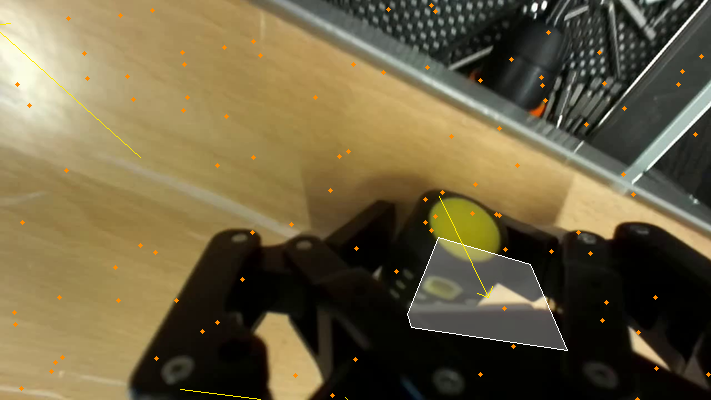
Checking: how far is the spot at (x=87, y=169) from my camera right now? 0.146 metres or so.
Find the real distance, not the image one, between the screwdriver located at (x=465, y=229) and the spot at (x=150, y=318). approx 0.151 metres
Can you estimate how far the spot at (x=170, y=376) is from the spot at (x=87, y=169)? Straight line: 0.102 metres.
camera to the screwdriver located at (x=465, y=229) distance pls Close to 0.138 metres.
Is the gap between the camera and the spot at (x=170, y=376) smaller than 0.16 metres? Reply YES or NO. YES
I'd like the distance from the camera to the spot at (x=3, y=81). Somewhere near 0.127 metres.
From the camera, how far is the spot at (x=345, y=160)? That's 0.145 metres.
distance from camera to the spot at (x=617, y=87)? Roughly 0.309 metres.
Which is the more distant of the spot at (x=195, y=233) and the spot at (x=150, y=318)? The spot at (x=150, y=318), it's more distant.
